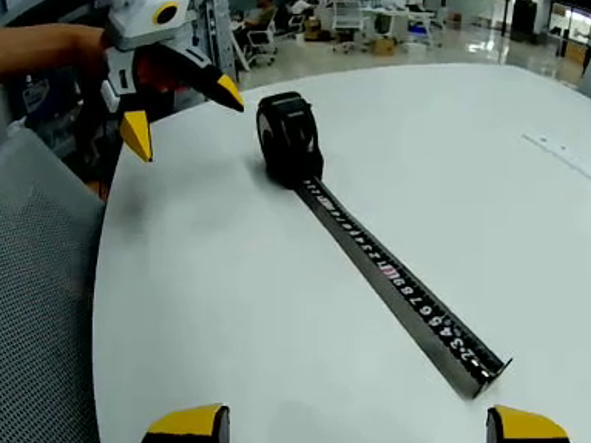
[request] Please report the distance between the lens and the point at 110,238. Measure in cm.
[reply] 31.8 centimetres
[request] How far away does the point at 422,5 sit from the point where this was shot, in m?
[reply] 4.416 metres
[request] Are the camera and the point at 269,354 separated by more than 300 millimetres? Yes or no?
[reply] No
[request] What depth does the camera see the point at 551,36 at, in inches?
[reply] 139.1 inches
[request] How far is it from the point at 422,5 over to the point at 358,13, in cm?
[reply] 130.3 centimetres
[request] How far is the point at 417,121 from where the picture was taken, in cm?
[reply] 43.4 centimetres
